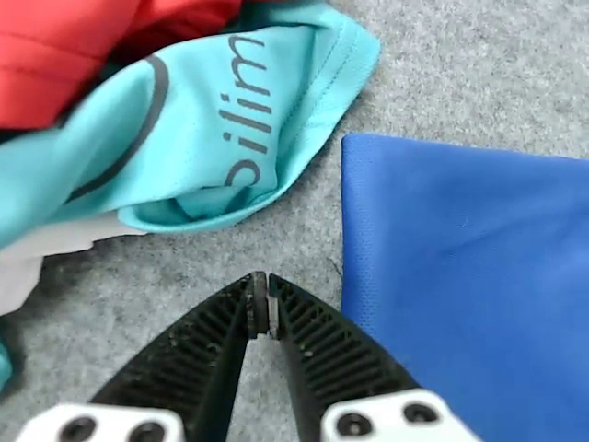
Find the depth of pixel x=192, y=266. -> 16.0 cm.
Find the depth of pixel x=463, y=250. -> 17.2 cm.
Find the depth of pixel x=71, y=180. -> 10.6 cm.
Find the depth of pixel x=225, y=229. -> 16.5 cm.
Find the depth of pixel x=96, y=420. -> 7.2 cm.
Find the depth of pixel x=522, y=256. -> 17.4 cm.
